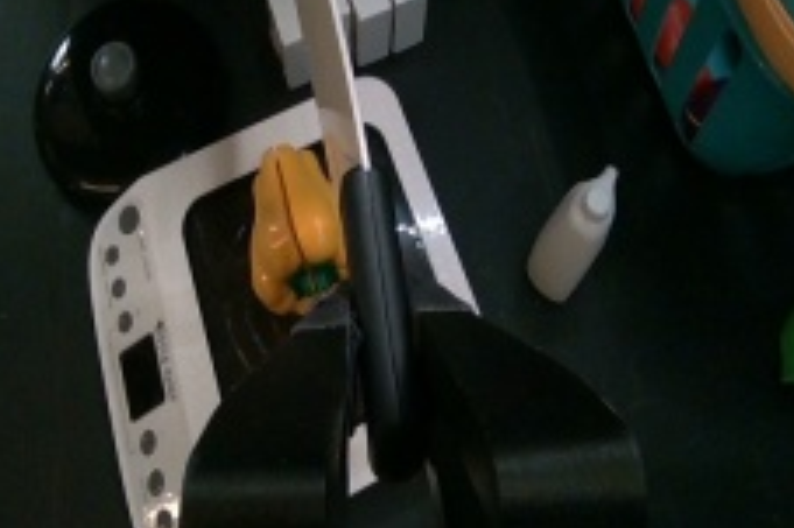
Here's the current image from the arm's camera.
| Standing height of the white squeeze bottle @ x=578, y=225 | 0.065 metres |
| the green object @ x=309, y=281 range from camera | 0.246 metres |
